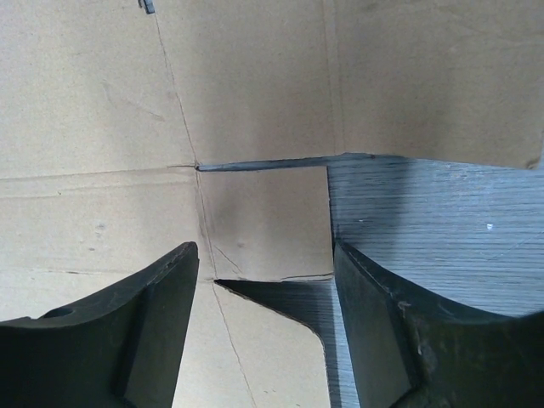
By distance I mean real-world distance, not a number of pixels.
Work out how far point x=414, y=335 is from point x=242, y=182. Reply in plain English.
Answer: That's roughly 0.096 metres.
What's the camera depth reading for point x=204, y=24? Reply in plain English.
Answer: Depth: 0.119 metres.
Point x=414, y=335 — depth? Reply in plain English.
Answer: Looks like 0.068 metres.
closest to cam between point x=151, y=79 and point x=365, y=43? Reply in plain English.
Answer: Point x=365, y=43.
